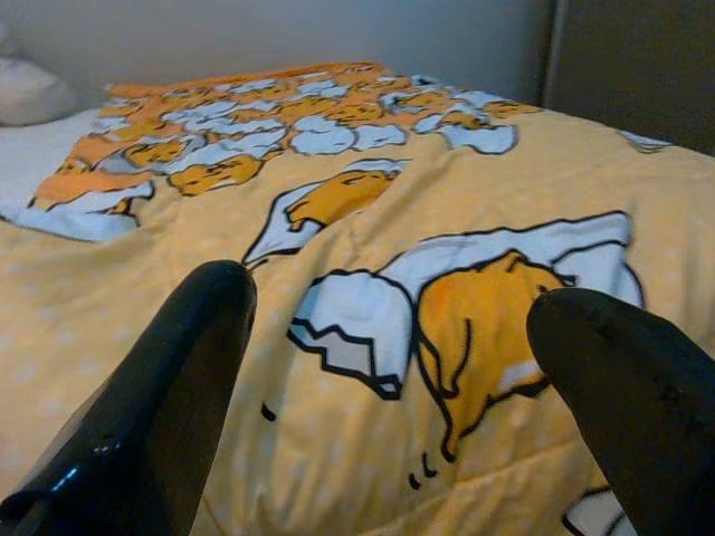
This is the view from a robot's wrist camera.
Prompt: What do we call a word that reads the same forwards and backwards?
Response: A word that reads the same both ways is called a palindrome.

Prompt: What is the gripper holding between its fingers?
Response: The gripper isn't holding anything between its fingers.

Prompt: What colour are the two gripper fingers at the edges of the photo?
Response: The gripper fingers are black.

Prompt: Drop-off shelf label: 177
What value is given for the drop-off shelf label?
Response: The drop-off shelf label is 177.

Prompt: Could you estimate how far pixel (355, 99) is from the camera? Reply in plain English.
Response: 91.5 cm, roughly.

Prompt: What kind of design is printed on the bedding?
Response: Cartoon egg characters with cracked shells

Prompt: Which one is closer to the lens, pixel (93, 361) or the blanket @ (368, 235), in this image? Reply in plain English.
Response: Pixel (93, 361) is the nearer one.

